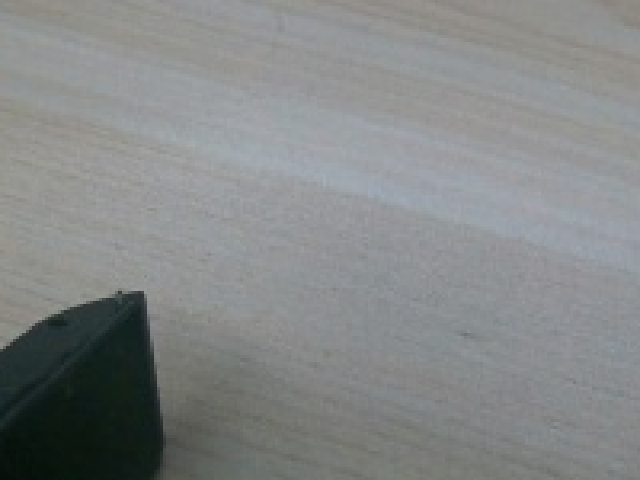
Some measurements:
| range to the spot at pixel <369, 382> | 0.10 m |
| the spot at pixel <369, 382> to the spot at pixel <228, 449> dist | 0.02 m |
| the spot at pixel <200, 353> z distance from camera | 0.11 m |
